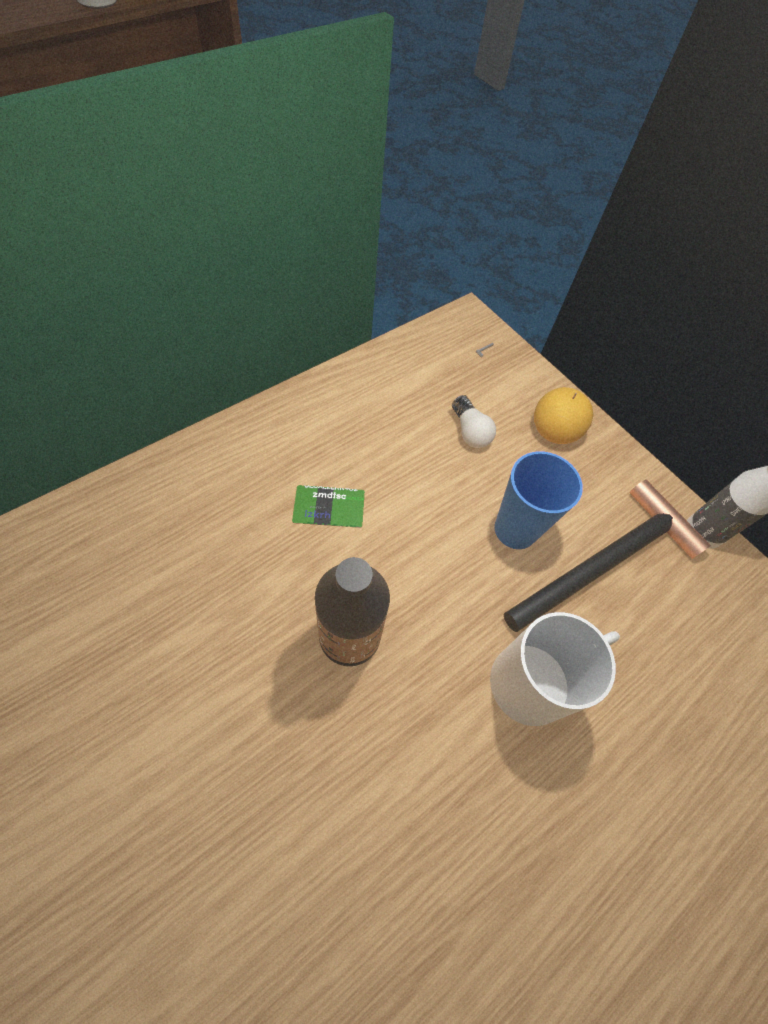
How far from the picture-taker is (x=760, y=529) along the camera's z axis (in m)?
1.03

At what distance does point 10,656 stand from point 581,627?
577 mm

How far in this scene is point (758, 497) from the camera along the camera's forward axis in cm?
58.5

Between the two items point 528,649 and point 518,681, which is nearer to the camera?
point 518,681

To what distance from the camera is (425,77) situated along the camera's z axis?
2486 millimetres

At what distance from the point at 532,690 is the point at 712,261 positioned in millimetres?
784

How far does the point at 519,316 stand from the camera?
1.75 m

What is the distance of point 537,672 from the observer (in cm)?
58.4

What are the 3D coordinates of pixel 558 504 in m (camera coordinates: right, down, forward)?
(0.200, -0.009, 0.616)

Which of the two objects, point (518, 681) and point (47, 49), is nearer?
point (518, 681)

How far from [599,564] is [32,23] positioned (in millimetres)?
1338

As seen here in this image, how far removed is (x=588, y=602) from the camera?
63.2cm

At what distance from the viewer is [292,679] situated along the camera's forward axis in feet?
1.85

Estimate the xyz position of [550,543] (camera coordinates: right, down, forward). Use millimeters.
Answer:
(206, 39, 666)

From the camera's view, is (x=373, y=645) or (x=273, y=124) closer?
(x=373, y=645)

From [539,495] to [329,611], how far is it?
0.31m

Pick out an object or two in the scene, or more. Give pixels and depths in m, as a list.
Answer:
- mug (555,667): 0.588 m
- bulb (474,423): 0.694 m

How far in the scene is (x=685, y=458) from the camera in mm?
1086
